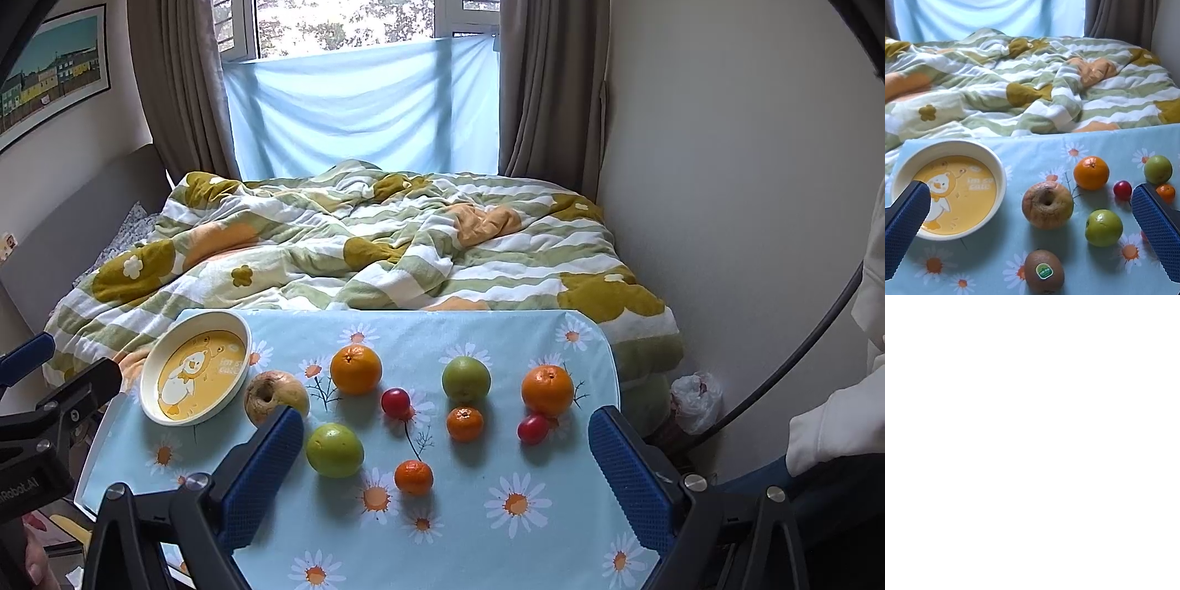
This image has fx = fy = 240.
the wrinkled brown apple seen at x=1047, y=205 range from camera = 31.5 cm
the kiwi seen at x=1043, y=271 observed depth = 26.7 cm
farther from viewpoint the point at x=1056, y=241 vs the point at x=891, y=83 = the point at x=891, y=83
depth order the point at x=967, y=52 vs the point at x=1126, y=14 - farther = the point at x=1126, y=14
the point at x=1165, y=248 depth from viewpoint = 8.1 cm
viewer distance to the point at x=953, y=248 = 32.0 cm
